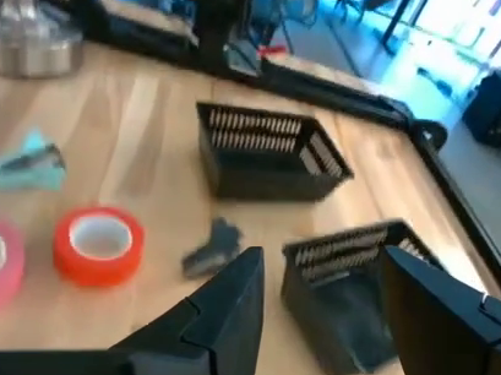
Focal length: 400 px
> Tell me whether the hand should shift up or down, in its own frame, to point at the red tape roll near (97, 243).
down
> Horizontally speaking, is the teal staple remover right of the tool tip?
no
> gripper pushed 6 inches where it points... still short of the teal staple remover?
yes
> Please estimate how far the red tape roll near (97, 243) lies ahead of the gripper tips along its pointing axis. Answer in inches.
7.3
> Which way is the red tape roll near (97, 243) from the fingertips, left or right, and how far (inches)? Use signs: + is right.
-6.5
